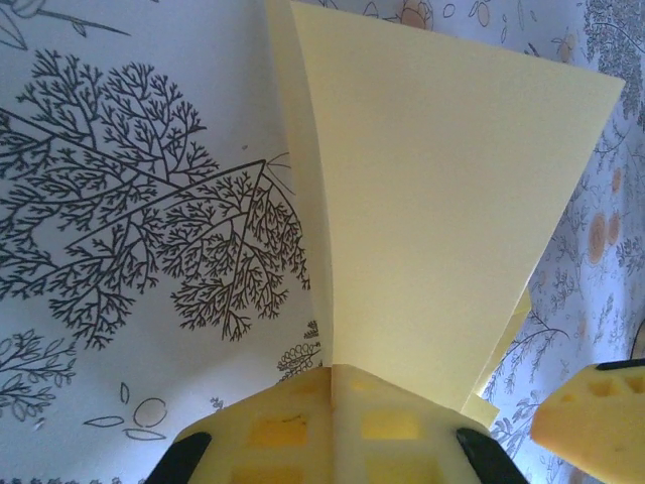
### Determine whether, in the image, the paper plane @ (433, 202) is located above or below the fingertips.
above

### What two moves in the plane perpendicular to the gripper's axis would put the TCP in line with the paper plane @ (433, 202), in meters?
0.031 m to the right, 0.030 m up

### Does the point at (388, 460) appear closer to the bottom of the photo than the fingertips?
yes

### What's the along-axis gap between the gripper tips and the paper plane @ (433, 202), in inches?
1.8 in

